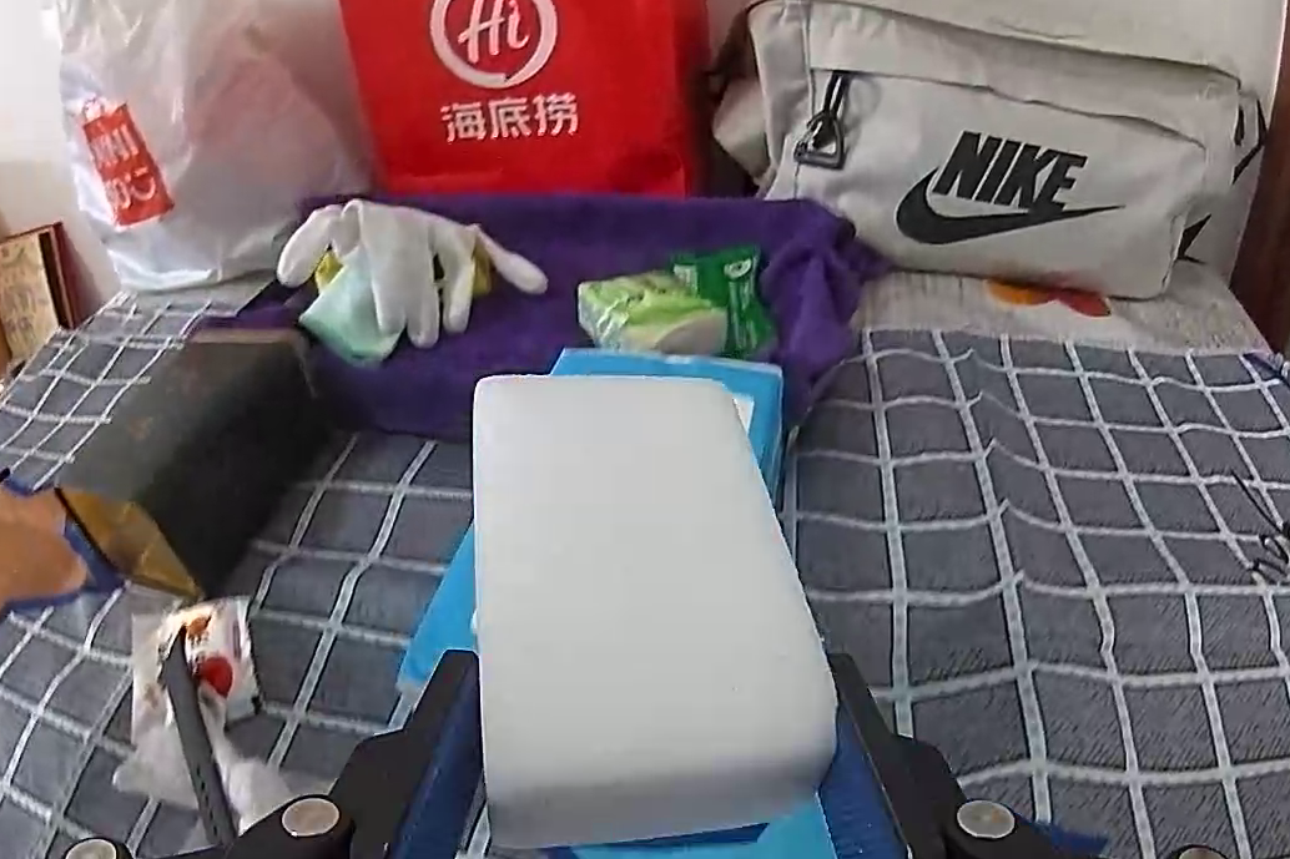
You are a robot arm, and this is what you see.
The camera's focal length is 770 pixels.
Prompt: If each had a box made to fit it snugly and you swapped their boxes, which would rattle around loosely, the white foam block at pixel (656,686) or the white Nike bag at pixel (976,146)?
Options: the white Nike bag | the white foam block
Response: the white foam block

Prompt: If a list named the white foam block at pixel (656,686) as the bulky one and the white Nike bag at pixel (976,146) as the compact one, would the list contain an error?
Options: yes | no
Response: yes

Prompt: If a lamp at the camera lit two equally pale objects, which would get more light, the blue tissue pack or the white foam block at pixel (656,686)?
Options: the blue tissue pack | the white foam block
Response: the white foam block

